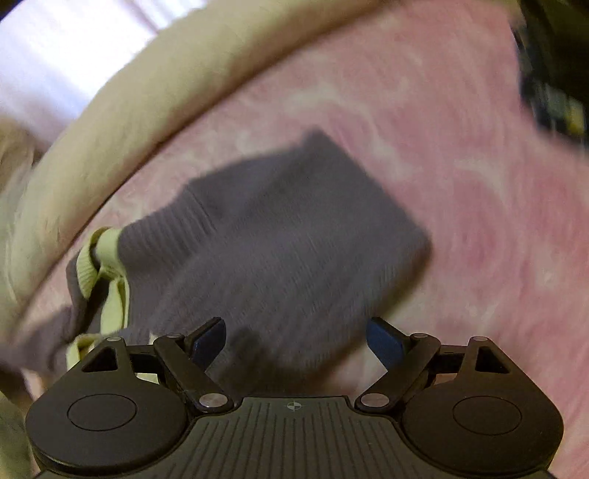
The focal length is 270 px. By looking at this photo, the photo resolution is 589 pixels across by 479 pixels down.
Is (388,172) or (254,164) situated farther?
(254,164)

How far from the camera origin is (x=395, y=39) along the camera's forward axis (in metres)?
0.309

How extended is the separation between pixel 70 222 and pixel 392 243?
578 millimetres

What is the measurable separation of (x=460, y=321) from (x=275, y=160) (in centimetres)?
23.1

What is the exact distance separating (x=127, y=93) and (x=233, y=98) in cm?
23.9

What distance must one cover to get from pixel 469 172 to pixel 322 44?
1.164ft

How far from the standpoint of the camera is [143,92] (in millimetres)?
383

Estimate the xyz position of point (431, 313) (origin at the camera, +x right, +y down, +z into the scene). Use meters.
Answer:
(0.099, 0.043, 0.170)

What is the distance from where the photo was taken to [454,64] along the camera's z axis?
24.7cm

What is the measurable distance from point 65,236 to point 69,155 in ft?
0.604

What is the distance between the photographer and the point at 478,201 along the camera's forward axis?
183 millimetres

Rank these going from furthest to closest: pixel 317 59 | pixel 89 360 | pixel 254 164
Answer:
pixel 317 59 > pixel 254 164 > pixel 89 360

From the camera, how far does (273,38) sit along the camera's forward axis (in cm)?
36.8

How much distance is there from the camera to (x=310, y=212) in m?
0.235

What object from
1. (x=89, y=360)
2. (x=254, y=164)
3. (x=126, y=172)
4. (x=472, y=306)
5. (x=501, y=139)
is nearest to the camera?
(x=89, y=360)

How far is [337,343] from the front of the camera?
181mm

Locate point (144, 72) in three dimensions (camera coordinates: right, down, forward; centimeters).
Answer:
(-30.1, -36.8, 41.5)

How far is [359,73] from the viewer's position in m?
0.304

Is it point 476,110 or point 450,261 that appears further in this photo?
point 476,110

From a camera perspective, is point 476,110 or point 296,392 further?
point 476,110

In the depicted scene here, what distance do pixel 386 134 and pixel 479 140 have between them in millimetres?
97

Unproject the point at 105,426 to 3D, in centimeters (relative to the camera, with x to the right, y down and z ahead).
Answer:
(-3.9, 3.7, 3.9)

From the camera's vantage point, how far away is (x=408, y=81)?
265 millimetres
